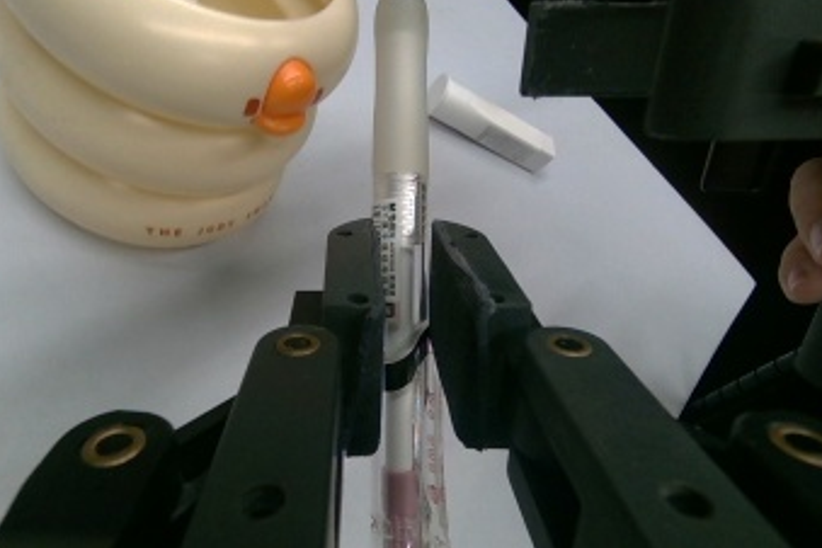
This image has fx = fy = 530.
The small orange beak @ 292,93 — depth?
13.6 cm
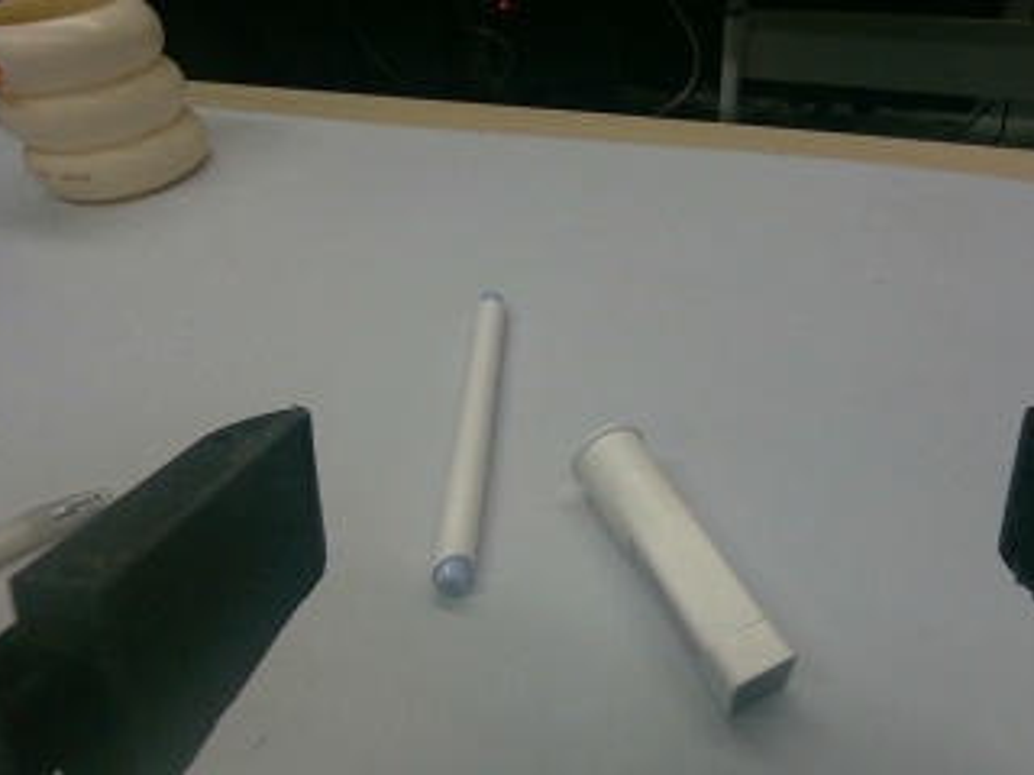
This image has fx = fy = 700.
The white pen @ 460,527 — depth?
21.4 cm
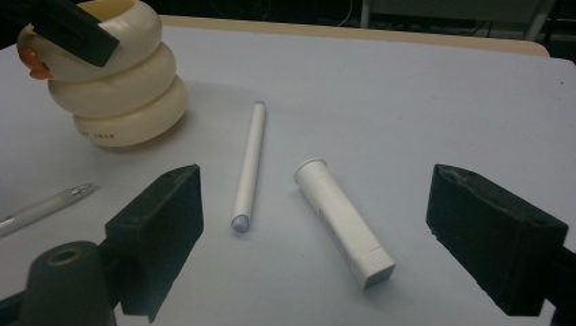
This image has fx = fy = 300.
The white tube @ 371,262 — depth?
15.3 cm
